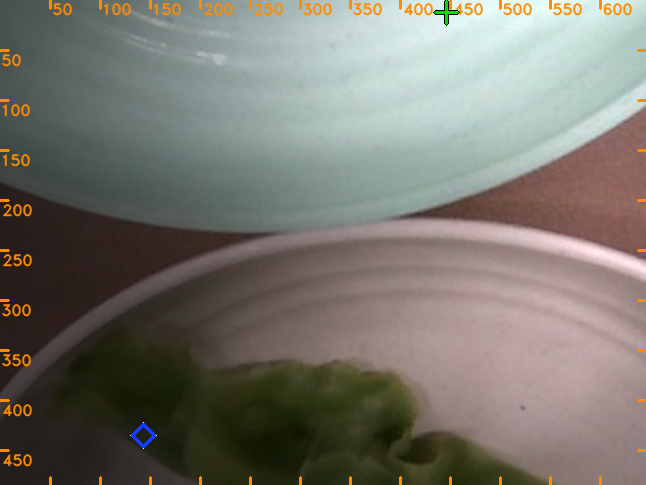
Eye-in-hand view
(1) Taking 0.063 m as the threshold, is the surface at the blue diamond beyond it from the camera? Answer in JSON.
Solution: {"answer": true}
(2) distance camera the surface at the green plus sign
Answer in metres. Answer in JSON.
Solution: {"answer_m": 0.12}
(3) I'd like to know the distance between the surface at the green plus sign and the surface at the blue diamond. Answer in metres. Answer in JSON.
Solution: {"answer_m": 0.09}
